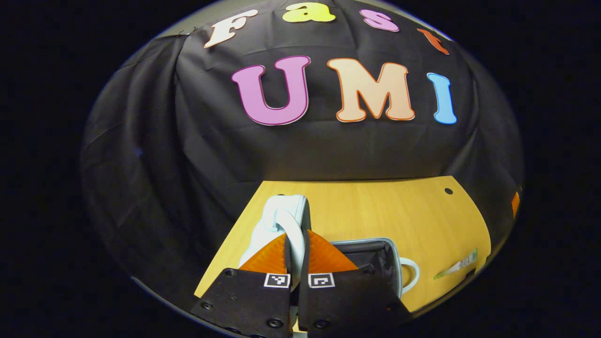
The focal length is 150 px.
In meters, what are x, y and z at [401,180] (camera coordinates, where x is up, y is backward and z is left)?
(-0.048, -0.624, -0.501)

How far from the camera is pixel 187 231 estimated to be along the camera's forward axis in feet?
1.832

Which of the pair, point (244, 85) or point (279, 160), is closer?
point (244, 85)

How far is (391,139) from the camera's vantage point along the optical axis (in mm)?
525

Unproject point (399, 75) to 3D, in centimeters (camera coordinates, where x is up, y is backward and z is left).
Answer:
(42.0, -36.1, -38.0)

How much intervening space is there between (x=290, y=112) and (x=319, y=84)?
0.162 metres

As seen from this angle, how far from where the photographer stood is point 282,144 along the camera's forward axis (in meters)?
0.618

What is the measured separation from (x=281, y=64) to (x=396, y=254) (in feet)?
2.470

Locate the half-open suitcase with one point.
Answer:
[281, 211]

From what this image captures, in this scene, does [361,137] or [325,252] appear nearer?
[325,252]

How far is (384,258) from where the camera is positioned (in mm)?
307

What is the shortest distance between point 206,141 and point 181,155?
6.25 inches

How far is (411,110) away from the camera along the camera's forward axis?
432 millimetres

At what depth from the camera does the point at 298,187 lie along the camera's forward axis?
0.698m

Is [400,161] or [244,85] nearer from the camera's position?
[244,85]

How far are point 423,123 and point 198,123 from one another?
1.045 meters

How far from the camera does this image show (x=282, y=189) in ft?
2.277

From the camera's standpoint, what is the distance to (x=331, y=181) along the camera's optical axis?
70.3 cm
